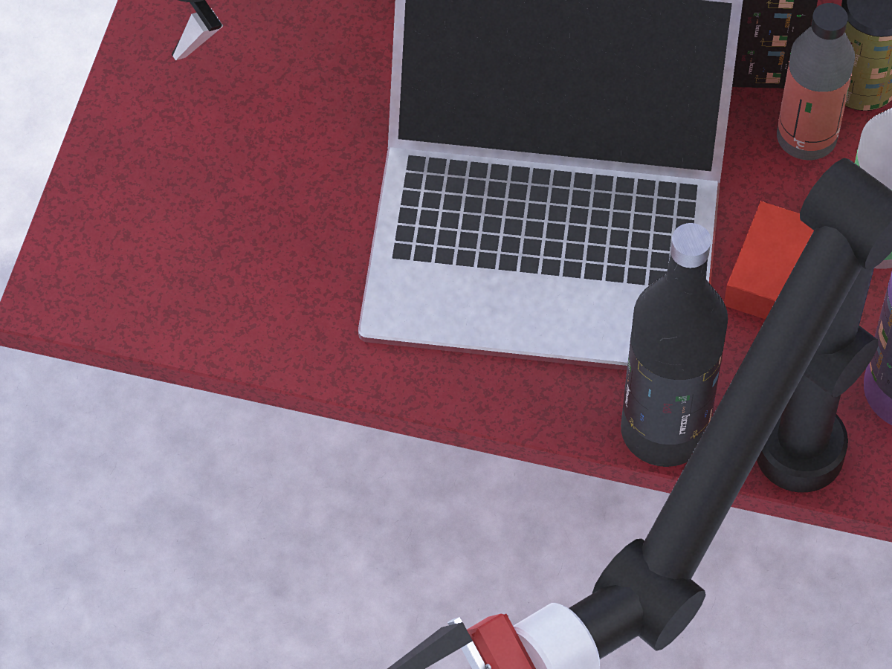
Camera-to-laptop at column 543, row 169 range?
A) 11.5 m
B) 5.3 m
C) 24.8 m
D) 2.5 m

D

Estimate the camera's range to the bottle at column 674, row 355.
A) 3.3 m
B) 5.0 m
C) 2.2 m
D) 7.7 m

C

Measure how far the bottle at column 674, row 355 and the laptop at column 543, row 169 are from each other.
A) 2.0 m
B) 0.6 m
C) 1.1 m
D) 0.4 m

D

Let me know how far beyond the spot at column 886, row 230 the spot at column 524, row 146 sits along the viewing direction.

0.5 m

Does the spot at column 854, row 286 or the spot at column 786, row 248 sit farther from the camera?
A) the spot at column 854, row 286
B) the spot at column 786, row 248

B

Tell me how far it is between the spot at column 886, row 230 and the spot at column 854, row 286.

0.1 m

